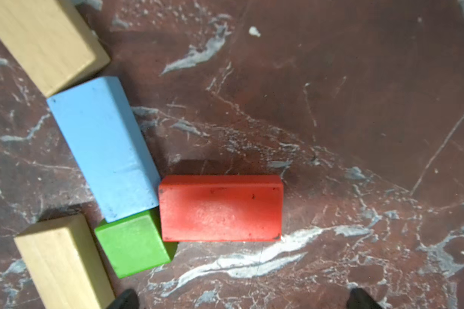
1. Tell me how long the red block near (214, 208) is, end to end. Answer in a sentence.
Along its longest axis, the red block near (214, 208) measures 6.0 cm.
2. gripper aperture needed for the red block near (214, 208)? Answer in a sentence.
The real-world width of the red block near (214, 208) is close to 3.1 cm.
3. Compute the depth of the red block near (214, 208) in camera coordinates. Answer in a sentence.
The red block near (214, 208) is at a depth of 12.6 cm.
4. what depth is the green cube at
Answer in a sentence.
Looking through the camera, the green cube is about 13.0 cm away.
